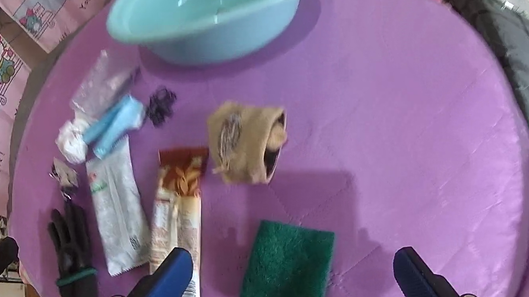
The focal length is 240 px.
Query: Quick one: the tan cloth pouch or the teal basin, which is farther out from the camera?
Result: teal basin
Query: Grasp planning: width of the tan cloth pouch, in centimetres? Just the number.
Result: 6.7
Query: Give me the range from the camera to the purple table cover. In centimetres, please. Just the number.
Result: 22.8
